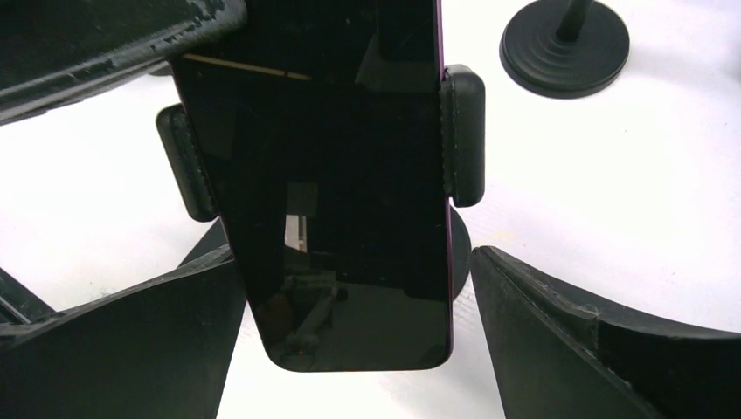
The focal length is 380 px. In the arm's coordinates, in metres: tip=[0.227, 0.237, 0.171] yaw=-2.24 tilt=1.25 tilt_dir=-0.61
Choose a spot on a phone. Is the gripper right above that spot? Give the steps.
Phone: pixel (309, 96)
Where the gripper would land: (361, 254)
Gap right in the picture ≈ 0.000 m
Gap up in the picture ≈ 0.021 m
Picture right, in the arm's axes = (cos(yaw), sin(yaw)) = (cos(-2.24), sin(-2.24)) = (-0.620, -0.784)
Picture up, in the arm's axes = (-sin(yaw), cos(yaw)) = (0.784, -0.620)
Move = gap right × picture right + gap up × picture up = 0.000 × (-0.620, -0.784) + 0.021 × (0.784, -0.620) = (0.016, -0.013) m
Target = tip + move = (0.227, 0.237) + (0.016, -0.013) = (0.243, 0.224) m
Distance to move = √(0.016² + (-0.013)²) = 0.021 m
Lined up (within 0.02 m)? 0.021 ≥ 0.02, so no
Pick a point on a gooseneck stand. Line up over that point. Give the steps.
Gooseneck stand: pixel (564, 45)
Where the gripper would land: (361, 254)
Gap right in the picture ≈ 0.161 m
Gap up in the picture ≈ 0.227 m
Picture right, in the arm's axes = (cos(yaw), sin(yaw)) = (cos(-2.24), sin(-2.24)) = (-0.620, -0.784)
Picture up, in the arm's axes = (-sin(yaw), cos(yaw)) = (0.784, -0.620)
Move = gap right × picture right + gap up × picture up = 0.161 × (-0.620, -0.784) + 0.227 × (0.784, -0.620) = (0.078, -0.267) m
Target = tip + move = (0.227, 0.237) + (0.078, -0.267) = (0.305, -0.030) m
Distance to move = √(0.078² + (-0.267)²) = 0.278 m
Already lined up (within 0.02 m)? 0.278 ≥ 0.02, so no
